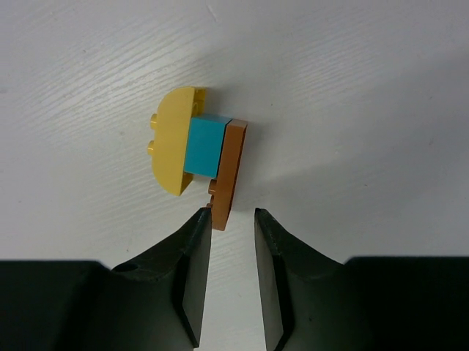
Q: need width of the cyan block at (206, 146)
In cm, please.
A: Roughly 1.9 cm
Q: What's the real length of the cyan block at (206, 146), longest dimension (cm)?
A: Roughly 3.2 cm
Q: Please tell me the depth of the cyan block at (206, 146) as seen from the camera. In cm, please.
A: Roughly 15.5 cm
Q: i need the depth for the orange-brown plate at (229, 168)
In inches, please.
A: Roughly 6.2 in
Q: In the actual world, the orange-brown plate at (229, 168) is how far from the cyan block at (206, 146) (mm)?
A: Roughly 17 mm
